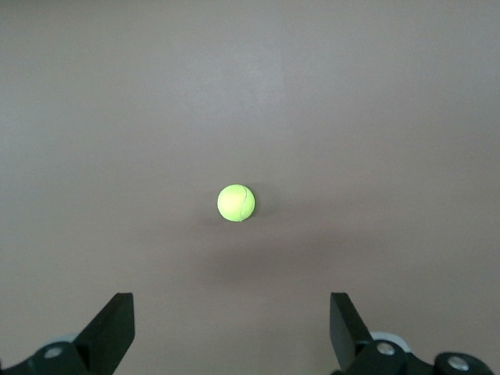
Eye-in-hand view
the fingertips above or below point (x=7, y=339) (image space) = above
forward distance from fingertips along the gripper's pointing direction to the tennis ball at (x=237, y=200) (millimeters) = 407
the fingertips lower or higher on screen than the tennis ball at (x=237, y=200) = lower
